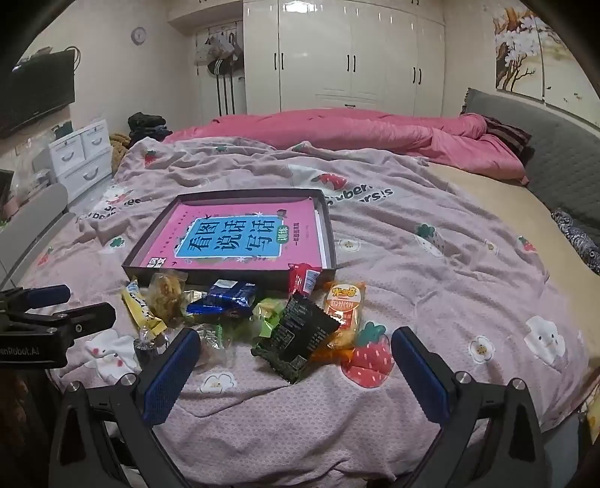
<question>Assess if the surface at (444,381) is at a larger distance from the camera than the surface at (272,228).</question>
<answer>Nope.</answer>
<question>distance from camera to the surface at (321,435), in centimetres? No need to be exact.</question>
<answer>14 cm.</answer>
<question>which is deeper the surface at (263,228) or the surface at (197,286)</question>
<answer>The surface at (263,228).</answer>
<question>So how far is the surface at (197,286) from the surface at (263,228), in centimetres? No need to be exact.</question>
<answer>15 cm.</answer>
<question>What's the distance from my viewpoint to the surface at (230,291), in centimetres? No need to be exact.</question>
<answer>23 cm.</answer>
<question>Under 8.9 cm from the camera, the surface at (386,387)?</question>
<answer>Nope.</answer>
